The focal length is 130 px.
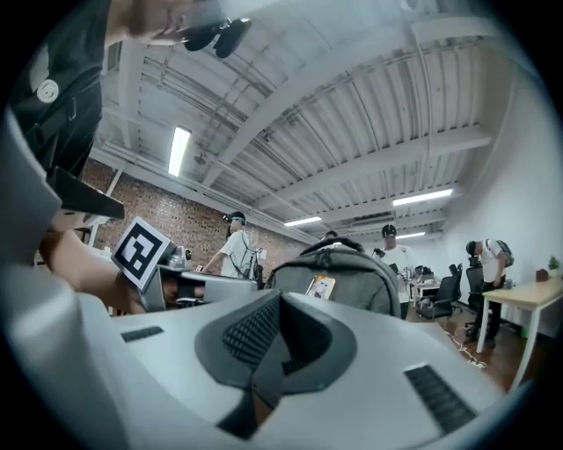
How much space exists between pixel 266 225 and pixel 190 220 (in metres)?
2.266

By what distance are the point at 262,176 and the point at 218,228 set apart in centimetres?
181.6

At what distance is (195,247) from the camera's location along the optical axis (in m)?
2.903

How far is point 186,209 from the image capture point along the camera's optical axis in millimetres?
2835

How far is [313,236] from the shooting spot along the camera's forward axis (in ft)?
17.187

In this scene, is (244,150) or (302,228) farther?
(302,228)

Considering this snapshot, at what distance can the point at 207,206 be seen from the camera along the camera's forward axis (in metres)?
3.225

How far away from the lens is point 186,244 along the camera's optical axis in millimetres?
2745

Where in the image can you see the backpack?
[347, 278]

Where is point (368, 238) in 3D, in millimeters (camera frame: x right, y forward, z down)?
(3326, 4542, 587)

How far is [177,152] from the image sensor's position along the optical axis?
146.0 cm

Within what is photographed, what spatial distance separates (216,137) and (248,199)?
7.123 ft

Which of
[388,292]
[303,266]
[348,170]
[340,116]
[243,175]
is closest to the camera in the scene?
[388,292]

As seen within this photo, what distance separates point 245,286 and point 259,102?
2023 millimetres

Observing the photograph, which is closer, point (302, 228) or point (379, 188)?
point (379, 188)

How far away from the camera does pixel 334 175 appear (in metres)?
2.262

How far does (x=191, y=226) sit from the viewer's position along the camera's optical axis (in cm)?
289.0

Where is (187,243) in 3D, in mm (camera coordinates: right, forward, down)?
(-2224, 2782, 472)
